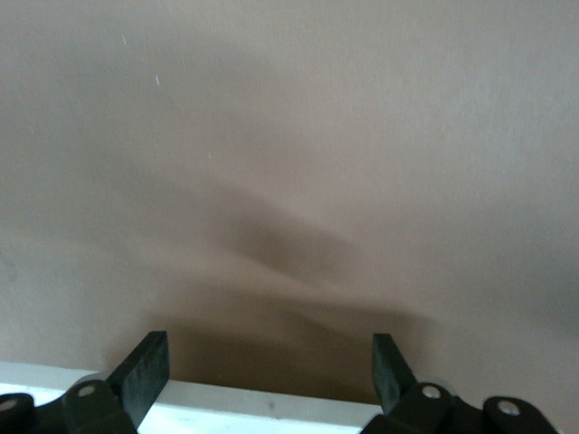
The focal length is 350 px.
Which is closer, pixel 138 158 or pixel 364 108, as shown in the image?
pixel 364 108

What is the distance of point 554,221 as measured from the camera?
19.3 centimetres

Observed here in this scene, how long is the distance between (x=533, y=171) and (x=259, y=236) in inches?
6.10

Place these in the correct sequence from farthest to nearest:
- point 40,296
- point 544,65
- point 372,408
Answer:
point 40,296 > point 372,408 > point 544,65

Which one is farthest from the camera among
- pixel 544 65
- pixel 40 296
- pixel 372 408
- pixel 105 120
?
pixel 40 296

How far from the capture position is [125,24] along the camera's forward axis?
0.179m

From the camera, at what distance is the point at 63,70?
0.190m

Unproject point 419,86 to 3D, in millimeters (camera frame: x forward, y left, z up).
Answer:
(176, -64, 68)

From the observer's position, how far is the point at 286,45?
176 mm

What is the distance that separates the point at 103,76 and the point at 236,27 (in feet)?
0.256

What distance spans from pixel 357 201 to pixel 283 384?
0.475 feet

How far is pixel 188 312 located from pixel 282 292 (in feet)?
0.219

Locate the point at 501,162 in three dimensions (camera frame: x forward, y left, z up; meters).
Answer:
(0.185, -0.111, 0.031)

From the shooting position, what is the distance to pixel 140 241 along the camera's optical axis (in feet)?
0.725

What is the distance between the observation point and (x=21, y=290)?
243 mm

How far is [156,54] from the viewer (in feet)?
0.599

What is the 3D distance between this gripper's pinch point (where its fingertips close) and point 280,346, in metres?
0.078

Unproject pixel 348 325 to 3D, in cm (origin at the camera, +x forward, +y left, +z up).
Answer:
(22.8, -3.7, -6.9)

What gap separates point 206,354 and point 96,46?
7.96 inches

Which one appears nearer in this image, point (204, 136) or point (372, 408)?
point (204, 136)

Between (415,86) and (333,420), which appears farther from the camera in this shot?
(333,420)

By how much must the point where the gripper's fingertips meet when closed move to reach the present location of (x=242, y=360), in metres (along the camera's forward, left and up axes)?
(0.082, 0.025, -0.036)

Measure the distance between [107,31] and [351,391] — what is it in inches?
10.56

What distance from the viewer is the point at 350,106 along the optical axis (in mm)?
183

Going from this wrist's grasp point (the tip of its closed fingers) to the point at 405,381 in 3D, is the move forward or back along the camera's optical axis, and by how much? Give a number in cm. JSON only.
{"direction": "back", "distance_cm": 4.8}

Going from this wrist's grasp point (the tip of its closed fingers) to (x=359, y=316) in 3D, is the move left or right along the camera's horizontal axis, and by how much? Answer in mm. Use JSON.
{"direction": "right", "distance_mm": 53}

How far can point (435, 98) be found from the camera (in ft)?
0.582
